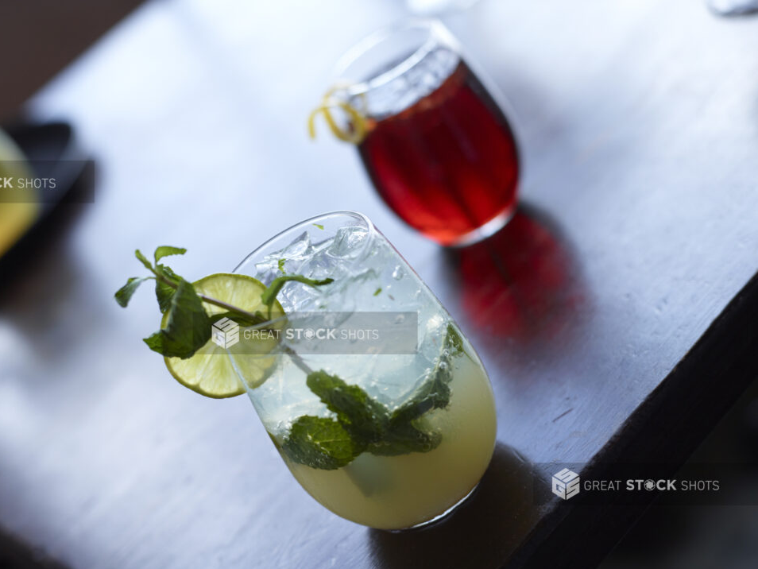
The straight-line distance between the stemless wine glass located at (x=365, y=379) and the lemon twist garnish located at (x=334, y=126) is 18 cm.
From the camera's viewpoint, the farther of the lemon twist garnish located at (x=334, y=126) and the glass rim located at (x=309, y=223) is the lemon twist garnish.
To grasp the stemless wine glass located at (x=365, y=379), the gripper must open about 7 cm.
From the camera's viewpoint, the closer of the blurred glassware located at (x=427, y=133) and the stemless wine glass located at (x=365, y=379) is the stemless wine glass.
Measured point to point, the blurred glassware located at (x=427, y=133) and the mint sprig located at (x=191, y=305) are 19 cm apart.
